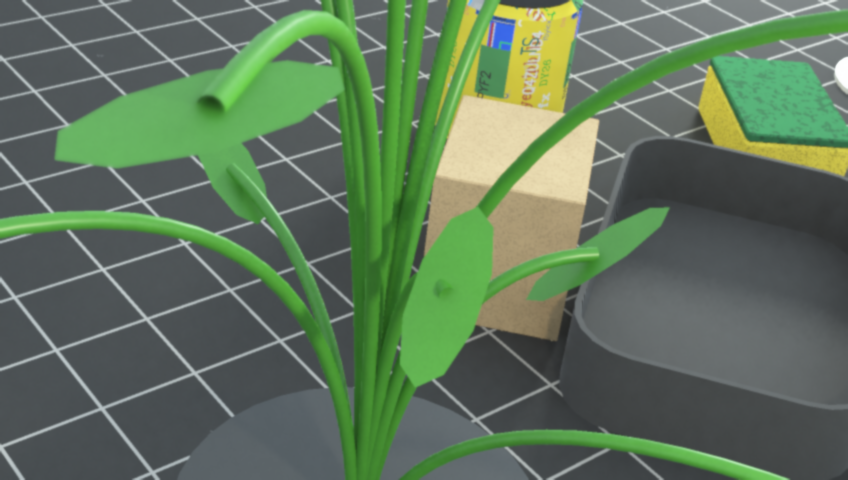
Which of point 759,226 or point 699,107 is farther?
point 699,107

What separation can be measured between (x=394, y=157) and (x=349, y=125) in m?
0.022

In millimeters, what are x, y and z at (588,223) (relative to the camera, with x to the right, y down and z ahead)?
(95, -10, 753)

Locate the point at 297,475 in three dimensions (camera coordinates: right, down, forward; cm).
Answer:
(-4.1, 7.5, 41.8)

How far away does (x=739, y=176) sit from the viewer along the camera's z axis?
0.757 meters

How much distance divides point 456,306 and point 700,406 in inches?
12.13

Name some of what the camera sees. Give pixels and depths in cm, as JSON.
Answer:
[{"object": "sponge", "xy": [774, 112], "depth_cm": 80.3}, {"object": "box", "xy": [525, 210], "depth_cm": 62.0}]

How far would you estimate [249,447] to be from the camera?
42.6cm

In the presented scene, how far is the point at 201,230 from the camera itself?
0.306 m

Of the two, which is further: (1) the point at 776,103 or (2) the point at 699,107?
(2) the point at 699,107

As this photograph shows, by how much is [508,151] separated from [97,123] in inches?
19.39

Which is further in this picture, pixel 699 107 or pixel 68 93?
pixel 699 107

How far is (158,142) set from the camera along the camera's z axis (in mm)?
157

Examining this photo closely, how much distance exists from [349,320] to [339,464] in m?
0.234

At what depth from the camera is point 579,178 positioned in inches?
24.80

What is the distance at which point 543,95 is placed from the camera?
778 millimetres

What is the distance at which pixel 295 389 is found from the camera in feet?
1.999

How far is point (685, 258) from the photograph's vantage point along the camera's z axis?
0.728m
